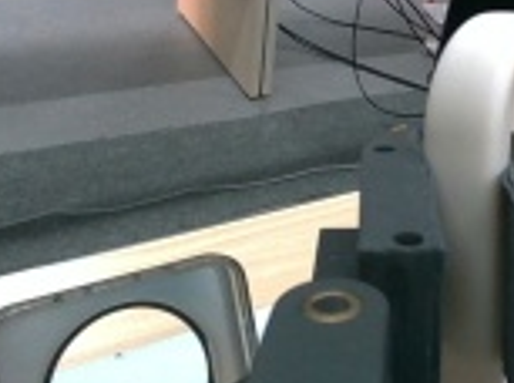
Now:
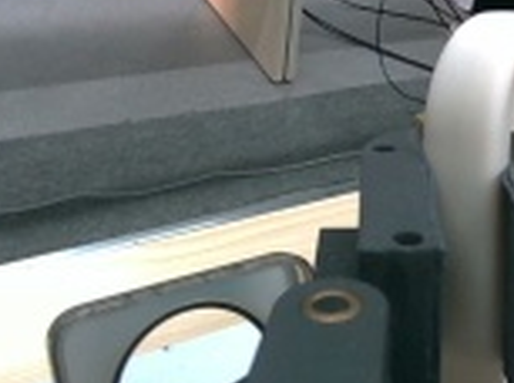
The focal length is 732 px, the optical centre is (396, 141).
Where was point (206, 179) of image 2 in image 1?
[181, 195]
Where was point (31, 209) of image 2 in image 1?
[4, 227]
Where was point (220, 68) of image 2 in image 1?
[196, 84]
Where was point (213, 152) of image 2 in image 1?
[188, 168]
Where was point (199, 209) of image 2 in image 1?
[174, 225]
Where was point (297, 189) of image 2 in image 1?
[273, 203]
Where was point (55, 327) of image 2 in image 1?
out of view
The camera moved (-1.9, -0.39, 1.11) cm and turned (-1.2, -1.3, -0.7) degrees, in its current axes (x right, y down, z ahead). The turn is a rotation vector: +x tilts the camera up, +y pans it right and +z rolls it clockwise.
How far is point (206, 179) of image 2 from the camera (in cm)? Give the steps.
Match in image 1: (181, 195)
Lens distortion: small
Corrected for the turn = (181, 195) rotated by (1.2, 1.3, 0.7) degrees = (199, 177)
Parallax in x = 199 - 206 = -7 px, too small to triangulate
Depth by eye ≈ 153.3 cm
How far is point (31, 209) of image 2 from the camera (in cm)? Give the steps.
Match in image 1: (4, 227)
Lens distortion: small
Corrected for the turn = (4, 227) rotated by (1.2, 1.3, 0.7) degrees = (25, 206)
Parallax in x = 25 - 31 = -6 px, too small to triangulate
Depth by eye ≈ 138.2 cm
